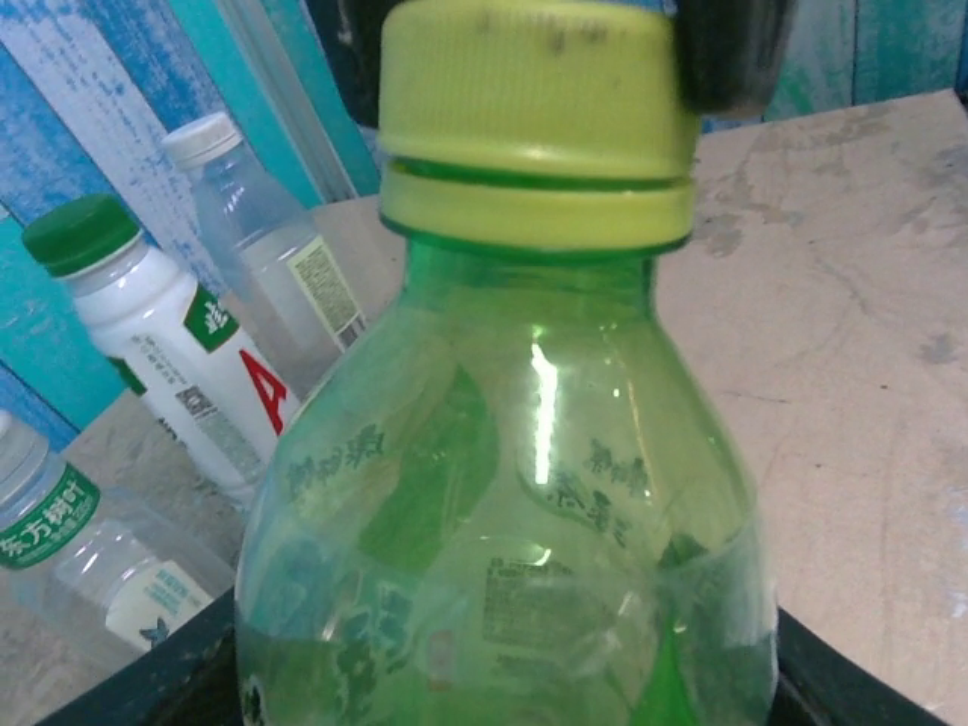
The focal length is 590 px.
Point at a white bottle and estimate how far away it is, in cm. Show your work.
Location: (174, 371)
Endpoints: (122, 379), (214, 302)
Apparent size = sqrt((214 - 122)^2 + (379 - 302)^2) = 120 px
Physical size ≈ 5.2 cm
Distance from the camera = focal length * physical size / apparent size = 590 * 5.2 / 120 = 25.6 cm
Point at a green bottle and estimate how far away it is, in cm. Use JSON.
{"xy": [507, 530], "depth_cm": 5.0}
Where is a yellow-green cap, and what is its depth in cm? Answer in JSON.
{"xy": [530, 121], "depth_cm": 4.6}
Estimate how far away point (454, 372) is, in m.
0.06
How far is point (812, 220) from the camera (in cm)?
41.2
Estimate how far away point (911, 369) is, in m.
0.29
